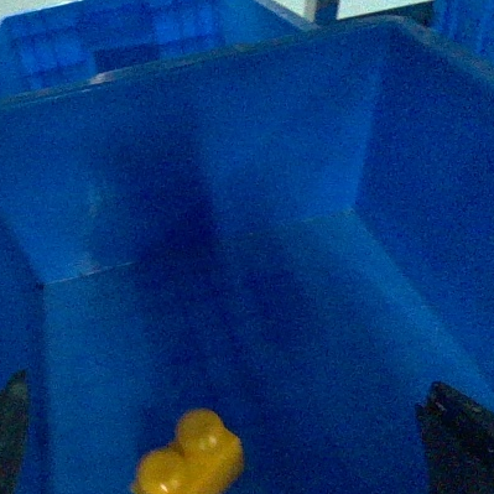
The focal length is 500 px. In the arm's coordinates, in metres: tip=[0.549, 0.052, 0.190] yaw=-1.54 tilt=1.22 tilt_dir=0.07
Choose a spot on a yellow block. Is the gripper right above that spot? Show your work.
Yellow block: pixel (187, 473)
Going straight down, the gripper lands: below the picture
Offset right in the picture ≈ -0.028 m
Offset up in the picture ≈ 0.051 m
Picture right, in the arm's axes = (cos(yaw), sin(yaw)) = (cos(-1.54), sin(-1.54)) = (0.031, -1.000)
Picture up, in the arm's axes = (-sin(yaw), cos(yaw)) = (1.000, 0.031)
Move = offset right · picture right + offset up · picture up = -0.028 · (0.031, -1.000) + 0.051 · (1.000, 0.031) = (0.050, 0.030) m
New position = tip + move = (0.549, 0.052) + (0.050, 0.030) = (0.599, 0.082) m
Length of the move = √(0.050² + 0.030²) = 0.058 m
Lined up (within 0.02 m)? 0.058 ≥ 0.02, so no
